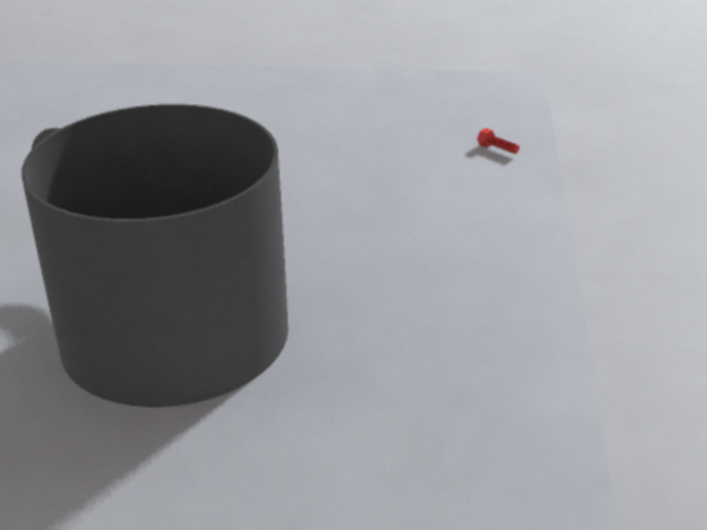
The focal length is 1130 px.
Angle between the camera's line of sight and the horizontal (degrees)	33
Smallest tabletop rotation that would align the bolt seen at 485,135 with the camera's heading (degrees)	45
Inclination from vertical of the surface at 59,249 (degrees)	0
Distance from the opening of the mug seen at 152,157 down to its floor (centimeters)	8
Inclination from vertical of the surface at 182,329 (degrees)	1
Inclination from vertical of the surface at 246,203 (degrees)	1
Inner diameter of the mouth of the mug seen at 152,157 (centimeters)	9
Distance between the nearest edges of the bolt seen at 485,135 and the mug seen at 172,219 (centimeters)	18
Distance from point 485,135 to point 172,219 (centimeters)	27
